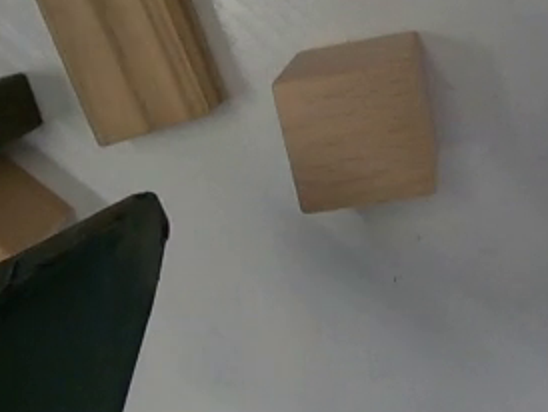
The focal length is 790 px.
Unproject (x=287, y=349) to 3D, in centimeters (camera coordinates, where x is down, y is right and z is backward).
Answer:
(3.8, 0.4, -22.1)

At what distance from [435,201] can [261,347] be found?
64 mm

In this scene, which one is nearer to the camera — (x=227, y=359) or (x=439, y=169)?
(x=439, y=169)

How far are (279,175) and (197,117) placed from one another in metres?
0.03

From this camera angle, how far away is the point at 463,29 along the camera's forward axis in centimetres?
17.7

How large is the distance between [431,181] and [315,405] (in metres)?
0.09

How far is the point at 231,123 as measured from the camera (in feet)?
0.65

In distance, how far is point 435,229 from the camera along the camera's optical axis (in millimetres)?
198

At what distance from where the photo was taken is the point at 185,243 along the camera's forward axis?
214mm

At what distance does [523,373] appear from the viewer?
210mm

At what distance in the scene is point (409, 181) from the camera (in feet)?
0.54

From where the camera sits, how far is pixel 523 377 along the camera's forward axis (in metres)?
0.21

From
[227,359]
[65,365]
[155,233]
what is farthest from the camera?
[227,359]

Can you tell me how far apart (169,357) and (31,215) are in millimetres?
55

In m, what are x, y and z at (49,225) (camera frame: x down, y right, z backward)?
(0.004, -0.056, -0.208)

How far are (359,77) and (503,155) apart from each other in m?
0.05

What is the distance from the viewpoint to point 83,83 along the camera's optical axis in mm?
188

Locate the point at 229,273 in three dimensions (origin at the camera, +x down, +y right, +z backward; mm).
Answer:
(17, -11, -215)

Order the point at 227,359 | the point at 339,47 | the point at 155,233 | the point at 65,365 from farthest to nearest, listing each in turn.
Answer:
the point at 227,359 → the point at 339,47 → the point at 155,233 → the point at 65,365

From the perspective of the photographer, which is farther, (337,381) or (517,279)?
(337,381)

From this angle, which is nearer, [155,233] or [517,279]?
[155,233]

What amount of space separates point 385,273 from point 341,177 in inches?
1.87

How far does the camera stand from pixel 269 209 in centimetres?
20.6
